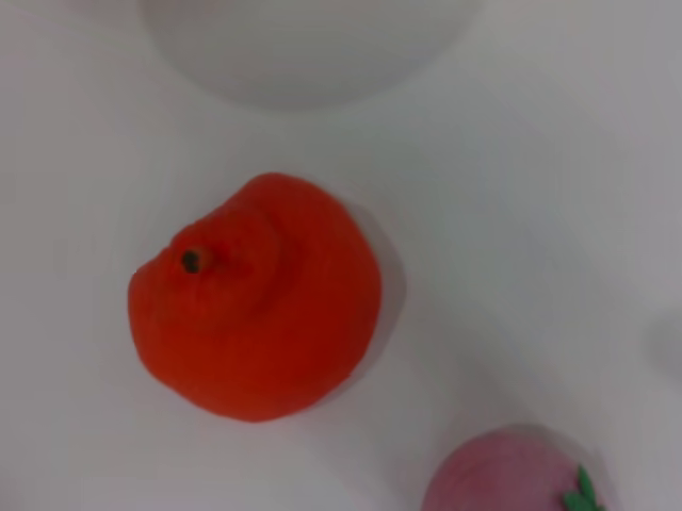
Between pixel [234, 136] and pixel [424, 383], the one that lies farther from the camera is pixel [234, 136].
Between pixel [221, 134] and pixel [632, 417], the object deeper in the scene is pixel [221, 134].
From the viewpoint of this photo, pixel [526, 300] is 221 mm away.
